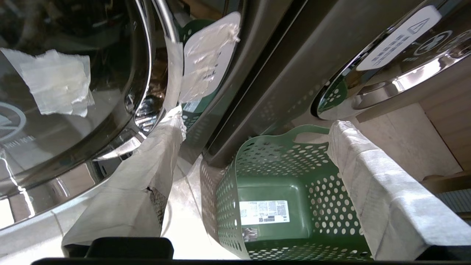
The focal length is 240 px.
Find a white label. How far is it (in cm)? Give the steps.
Location: (263, 212)
Endpoints: (263, 200), (265, 224)
Size in pixels = sqrt((265 - 263)^2 + (224 - 200)^2) = 24 px
Physical size: about 7.4 cm
Depth = focal length * physical size / size in pixels = 240 * 7.4 / 24 = 74.0 cm
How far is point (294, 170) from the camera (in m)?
0.753
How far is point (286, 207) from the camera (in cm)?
80.6
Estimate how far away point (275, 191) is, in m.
0.810
